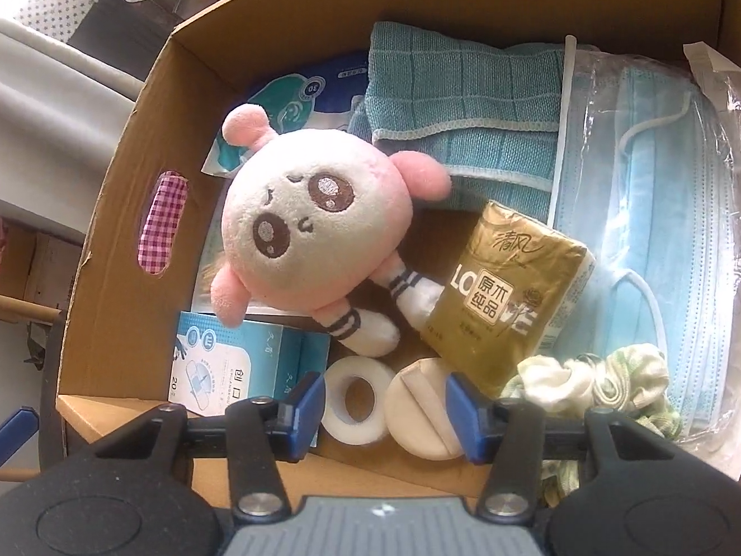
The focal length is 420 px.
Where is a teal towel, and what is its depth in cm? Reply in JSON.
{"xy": [462, 93], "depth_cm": 21.7}
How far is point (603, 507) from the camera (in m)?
0.06
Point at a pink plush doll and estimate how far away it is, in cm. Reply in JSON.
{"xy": [300, 227], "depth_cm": 18.4}
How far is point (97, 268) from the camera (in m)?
0.24
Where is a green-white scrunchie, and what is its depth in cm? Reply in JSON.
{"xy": [602, 384], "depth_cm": 13.8}
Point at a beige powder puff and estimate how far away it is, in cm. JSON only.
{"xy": [425, 412], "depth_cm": 19.6}
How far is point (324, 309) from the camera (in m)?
0.21
